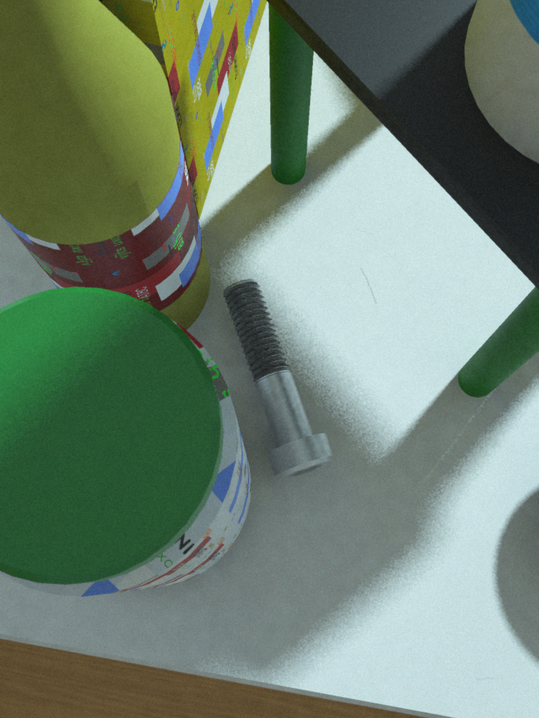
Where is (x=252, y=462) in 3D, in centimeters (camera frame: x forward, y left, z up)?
(34.0, 0.7, -4.2)

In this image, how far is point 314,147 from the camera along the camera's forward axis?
375 millimetres

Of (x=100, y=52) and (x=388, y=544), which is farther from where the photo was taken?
(x=388, y=544)

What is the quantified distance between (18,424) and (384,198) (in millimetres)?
222

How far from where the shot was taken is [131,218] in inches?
9.32

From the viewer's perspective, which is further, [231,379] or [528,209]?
[231,379]

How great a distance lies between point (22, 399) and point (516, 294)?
9.11 inches

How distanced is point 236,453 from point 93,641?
14.8 cm

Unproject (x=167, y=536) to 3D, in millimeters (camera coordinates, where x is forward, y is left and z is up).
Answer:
(191, 23, -41)

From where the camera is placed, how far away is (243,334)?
336mm

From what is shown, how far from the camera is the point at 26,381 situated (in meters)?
0.200

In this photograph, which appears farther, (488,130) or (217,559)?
(217,559)

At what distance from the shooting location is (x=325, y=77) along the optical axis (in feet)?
1.260

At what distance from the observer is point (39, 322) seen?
0.668ft

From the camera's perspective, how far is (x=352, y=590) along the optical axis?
12.89 inches

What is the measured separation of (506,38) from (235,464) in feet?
0.418

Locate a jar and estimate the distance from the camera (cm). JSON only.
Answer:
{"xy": [112, 446], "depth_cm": 19.6}

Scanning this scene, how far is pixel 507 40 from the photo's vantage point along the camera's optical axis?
20.8cm
